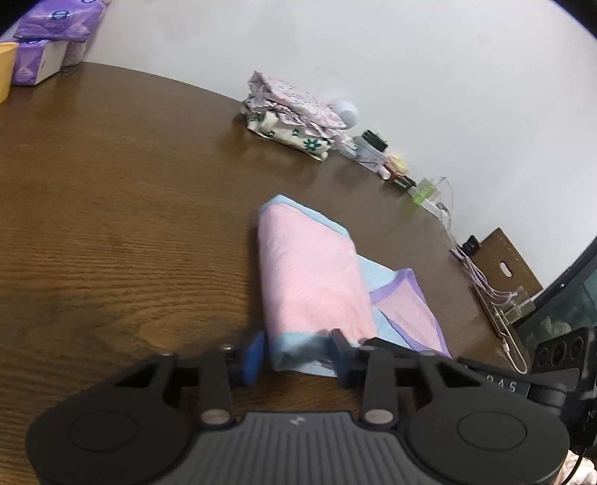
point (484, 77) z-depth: 26 inches.
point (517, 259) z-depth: 41 inches.
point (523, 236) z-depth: 44 inches.
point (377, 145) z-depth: 29 inches.
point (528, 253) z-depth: 44 inches.
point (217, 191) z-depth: 10 inches.
